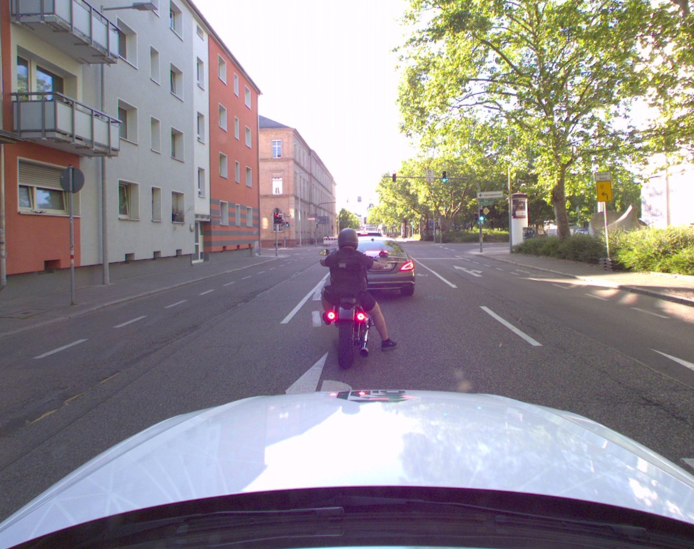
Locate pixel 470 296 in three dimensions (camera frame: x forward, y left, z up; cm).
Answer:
(981, -290, -48)

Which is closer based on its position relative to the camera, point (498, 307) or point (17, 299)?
point (498, 307)

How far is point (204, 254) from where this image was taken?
22.7 m

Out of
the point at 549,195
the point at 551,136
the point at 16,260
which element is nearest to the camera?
the point at 16,260

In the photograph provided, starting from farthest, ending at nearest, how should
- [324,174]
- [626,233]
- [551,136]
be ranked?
[324,174], [551,136], [626,233]

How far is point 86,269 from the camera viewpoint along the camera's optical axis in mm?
13222

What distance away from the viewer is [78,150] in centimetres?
1159

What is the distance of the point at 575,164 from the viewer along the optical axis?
2078 cm

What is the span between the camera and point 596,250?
1589 centimetres

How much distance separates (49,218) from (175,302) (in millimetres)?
4401

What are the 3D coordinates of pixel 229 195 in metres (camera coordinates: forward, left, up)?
(25.23, 6.99, 4.75)

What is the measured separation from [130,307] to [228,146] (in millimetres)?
17195

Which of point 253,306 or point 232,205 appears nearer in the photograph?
point 253,306

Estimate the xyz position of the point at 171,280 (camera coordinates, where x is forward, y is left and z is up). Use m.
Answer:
(15.10, 6.09, -0.14)

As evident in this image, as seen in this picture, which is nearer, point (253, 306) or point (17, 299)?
point (253, 306)

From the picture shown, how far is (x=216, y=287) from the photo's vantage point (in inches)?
517

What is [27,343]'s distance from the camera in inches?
272

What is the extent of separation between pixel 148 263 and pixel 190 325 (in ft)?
33.4

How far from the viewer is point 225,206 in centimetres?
2497

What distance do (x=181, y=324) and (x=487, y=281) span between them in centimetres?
876

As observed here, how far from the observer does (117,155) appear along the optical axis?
12394mm

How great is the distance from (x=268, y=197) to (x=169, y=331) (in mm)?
42630

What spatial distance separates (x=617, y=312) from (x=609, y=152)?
15448 millimetres
